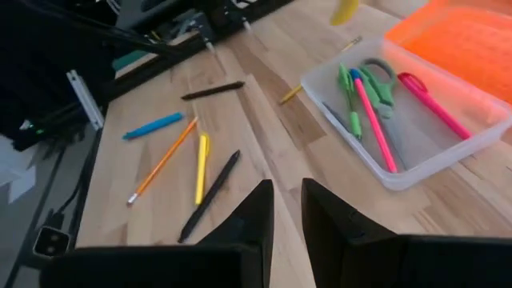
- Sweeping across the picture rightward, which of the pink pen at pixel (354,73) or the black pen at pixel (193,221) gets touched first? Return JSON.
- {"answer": "the black pen"}
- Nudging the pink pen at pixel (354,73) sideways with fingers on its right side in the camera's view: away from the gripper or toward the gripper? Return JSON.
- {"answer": "toward the gripper"}
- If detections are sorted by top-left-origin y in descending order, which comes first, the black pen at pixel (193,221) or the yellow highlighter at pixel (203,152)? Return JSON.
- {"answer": "the black pen"}
